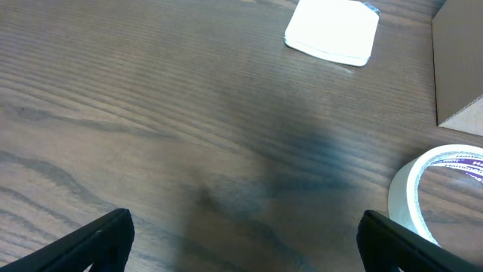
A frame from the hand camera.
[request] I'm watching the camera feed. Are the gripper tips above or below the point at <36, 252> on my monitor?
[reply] The gripper tips appear above the point at <36, 252> in the picture.
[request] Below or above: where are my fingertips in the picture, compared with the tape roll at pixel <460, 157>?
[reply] In the picture, the fingertips are below the tape roll at pixel <460, 157>.
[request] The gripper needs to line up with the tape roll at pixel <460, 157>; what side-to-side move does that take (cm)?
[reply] Around 15.3 centimetres to the right.
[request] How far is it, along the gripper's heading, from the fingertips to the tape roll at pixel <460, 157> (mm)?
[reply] Still 76 millimetres.
